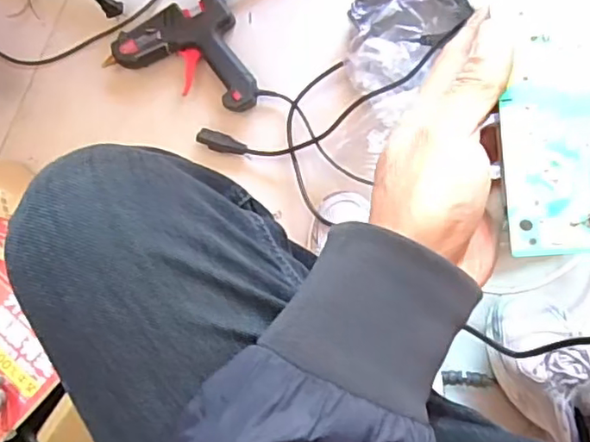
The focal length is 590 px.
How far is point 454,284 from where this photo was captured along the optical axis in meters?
0.272

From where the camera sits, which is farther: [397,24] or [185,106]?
[185,106]

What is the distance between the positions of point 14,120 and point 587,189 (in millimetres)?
775

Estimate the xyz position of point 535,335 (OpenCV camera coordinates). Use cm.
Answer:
(26.6, 12.7, 65.6)

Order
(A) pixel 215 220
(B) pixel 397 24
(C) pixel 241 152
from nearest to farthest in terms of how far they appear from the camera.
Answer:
(A) pixel 215 220 → (B) pixel 397 24 → (C) pixel 241 152

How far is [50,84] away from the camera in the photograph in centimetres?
82.4

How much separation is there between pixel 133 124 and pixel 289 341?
612mm

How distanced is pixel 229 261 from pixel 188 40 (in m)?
0.519

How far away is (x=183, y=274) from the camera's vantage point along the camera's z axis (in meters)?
0.290

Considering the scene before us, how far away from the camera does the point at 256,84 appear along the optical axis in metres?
0.761

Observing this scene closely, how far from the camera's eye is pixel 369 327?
10.20 inches

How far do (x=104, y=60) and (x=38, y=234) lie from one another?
22.73 inches

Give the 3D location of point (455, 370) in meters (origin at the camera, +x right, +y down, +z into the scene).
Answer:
(0.199, 0.186, 0.732)

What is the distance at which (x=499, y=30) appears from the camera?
0.289 m

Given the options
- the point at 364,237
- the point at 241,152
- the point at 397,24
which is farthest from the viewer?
the point at 241,152

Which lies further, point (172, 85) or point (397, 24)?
point (172, 85)

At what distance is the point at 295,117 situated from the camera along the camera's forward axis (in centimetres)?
74.4

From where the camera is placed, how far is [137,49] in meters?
0.758

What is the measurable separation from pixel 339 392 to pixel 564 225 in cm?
13.7

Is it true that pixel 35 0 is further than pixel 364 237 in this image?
Yes

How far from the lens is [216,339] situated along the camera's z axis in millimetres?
292

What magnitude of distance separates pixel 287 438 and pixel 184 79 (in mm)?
618

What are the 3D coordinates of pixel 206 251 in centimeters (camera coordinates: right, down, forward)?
(-4.5, 1.5, 29.7)
